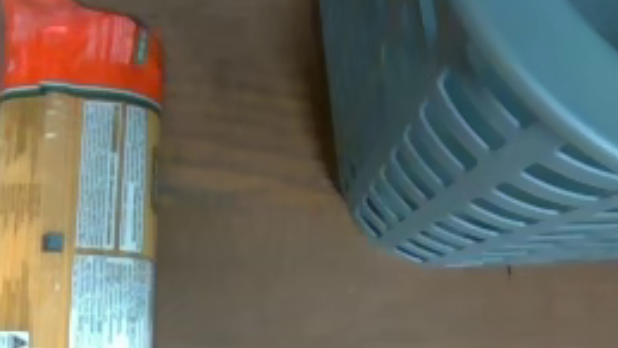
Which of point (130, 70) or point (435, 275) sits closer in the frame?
point (130, 70)

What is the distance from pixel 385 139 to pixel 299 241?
0.421 feet

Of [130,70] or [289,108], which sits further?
[289,108]

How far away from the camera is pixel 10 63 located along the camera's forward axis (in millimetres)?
384

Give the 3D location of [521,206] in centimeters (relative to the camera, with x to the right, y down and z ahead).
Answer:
(6.5, 1.1, 24.7)

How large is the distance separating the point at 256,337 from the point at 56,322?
0.104 metres

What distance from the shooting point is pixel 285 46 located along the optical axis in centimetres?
45.1

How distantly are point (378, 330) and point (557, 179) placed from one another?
8.18 inches

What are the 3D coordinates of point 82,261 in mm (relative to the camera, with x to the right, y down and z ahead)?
(-107, 41, 356)

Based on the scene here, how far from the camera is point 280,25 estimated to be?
0.455 metres

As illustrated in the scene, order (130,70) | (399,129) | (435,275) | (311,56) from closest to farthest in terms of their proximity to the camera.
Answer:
(399,129), (130,70), (435,275), (311,56)

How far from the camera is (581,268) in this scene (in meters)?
0.443

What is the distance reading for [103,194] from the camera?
36.8 centimetres

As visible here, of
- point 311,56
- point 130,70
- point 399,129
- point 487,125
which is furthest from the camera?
point 311,56

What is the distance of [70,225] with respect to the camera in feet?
1.178

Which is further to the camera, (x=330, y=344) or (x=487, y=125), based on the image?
(x=330, y=344)

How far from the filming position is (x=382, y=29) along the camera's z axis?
28.4 cm

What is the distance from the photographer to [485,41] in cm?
15.2

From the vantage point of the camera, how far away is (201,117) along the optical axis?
42.8cm

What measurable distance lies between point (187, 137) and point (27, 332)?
0.452ft

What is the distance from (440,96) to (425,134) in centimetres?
2.5

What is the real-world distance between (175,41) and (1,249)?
6.05 inches

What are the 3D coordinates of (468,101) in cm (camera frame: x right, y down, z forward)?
(4.2, -1.9, 21.5)
